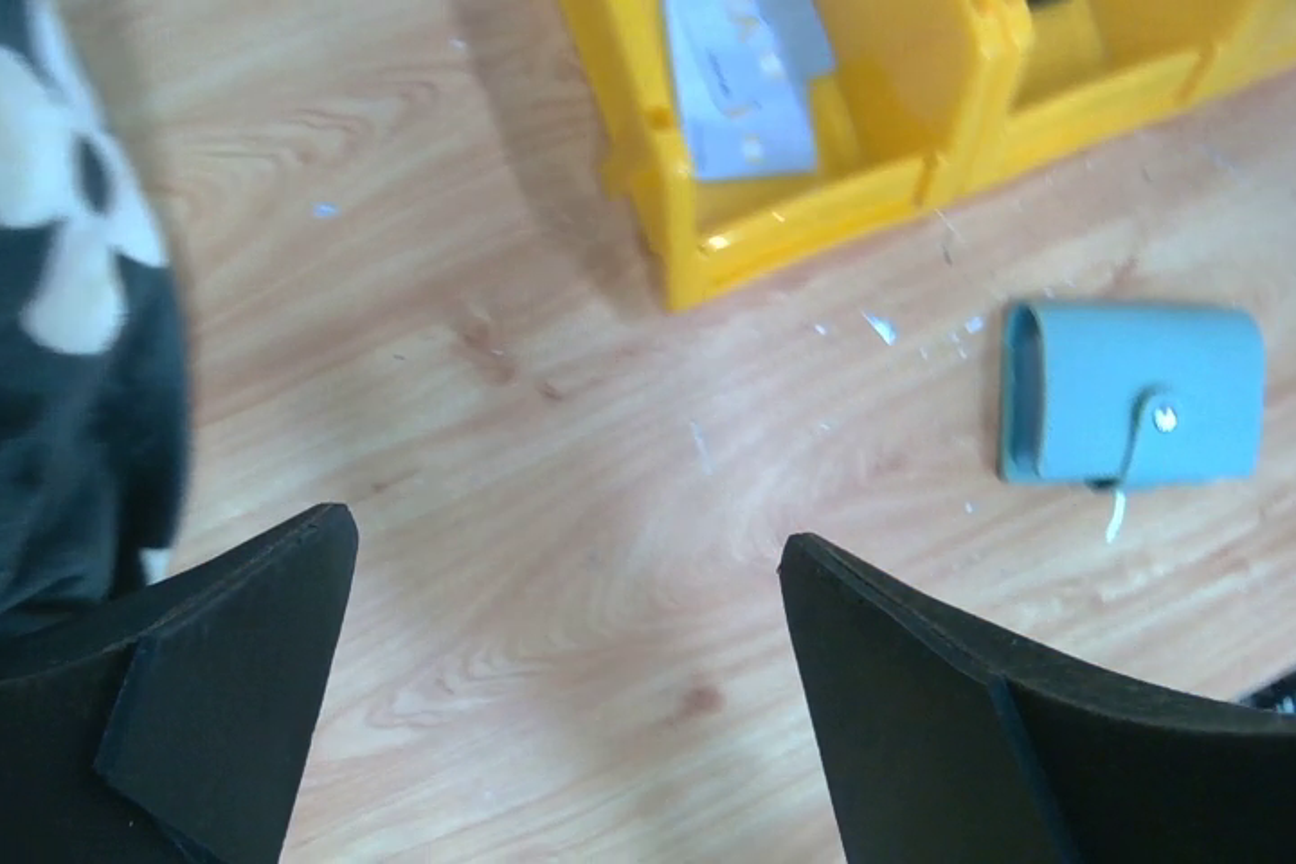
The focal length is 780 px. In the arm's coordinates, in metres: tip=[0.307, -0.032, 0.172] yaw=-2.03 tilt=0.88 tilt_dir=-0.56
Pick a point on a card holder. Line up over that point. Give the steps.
Card holder: pixel (1134, 377)
Going straight down, the gripper lands at: (511, 488)
Gap right in the image ~ 0.253 m
Gap up in the image ~ 0.049 m
Image right, in the arm's axes = (cos(yaw), sin(yaw)) = (cos(-2.03), sin(-2.03)) = (-0.443, -0.896)
Image up, in the arm's axes = (-sin(yaw), cos(yaw)) = (0.896, -0.443)
Move = gap right * image right + gap up * image up = 0.253 * (-0.443, -0.896) + 0.049 * (0.896, -0.443) = (-0.068, -0.248) m
Target = tip + move = (0.307, -0.032) + (-0.068, -0.248) = (0.239, -0.280) m
Distance to move = sqrt((-0.068)**2 + (-0.248)**2) = 0.257 m
Lined up already (within 0.02 m)? 0.257 >= 0.02, so no
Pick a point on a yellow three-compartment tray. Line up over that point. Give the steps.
Yellow three-compartment tray: pixel (974, 89)
Going straight down, the gripper lands at: (511, 488)
Gap right in the image ~ 0.145 m
Gap up in the image ~ 0.136 m
Image right, in the arm's axes = (cos(yaw), sin(yaw)) = (cos(-2.03), sin(-2.03)) = (-0.443, -0.896)
Image up, in the arm's axes = (-sin(yaw), cos(yaw)) = (0.896, -0.443)
Move = gap right * image right + gap up * image up = 0.145 * (-0.443, -0.896) + 0.136 * (0.896, -0.443) = (0.058, -0.190) m
Target = tip + move = (0.307, -0.032) + (0.058, -0.190) = (0.365, -0.222) m
Distance to move = sqrt(0.058**2 + (-0.190)**2) = 0.199 m
Lined up already (within 0.02 m)? 0.199 >= 0.02, so no
